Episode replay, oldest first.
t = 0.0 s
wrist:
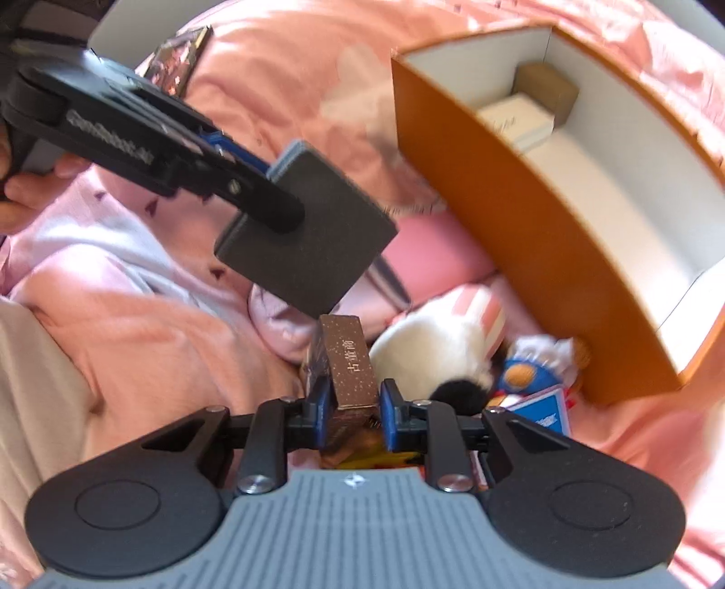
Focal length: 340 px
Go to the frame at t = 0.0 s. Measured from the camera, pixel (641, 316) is 126mm away.
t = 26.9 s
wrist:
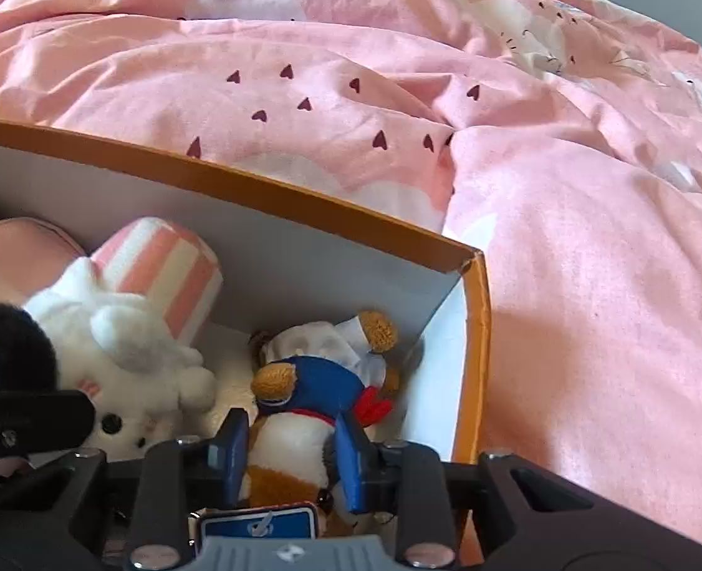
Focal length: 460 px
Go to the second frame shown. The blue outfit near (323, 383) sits 183mm from the camera.
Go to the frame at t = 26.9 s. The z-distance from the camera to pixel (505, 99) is 342mm.
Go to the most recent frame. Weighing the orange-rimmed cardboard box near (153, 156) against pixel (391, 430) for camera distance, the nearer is the orange-rimmed cardboard box near (153, 156).
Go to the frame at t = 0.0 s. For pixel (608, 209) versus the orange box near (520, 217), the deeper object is pixel (608, 209).
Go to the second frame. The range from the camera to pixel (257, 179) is 157mm.
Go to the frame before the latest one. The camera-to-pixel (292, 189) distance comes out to 152mm.
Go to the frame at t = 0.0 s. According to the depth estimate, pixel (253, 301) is 229mm from the camera.
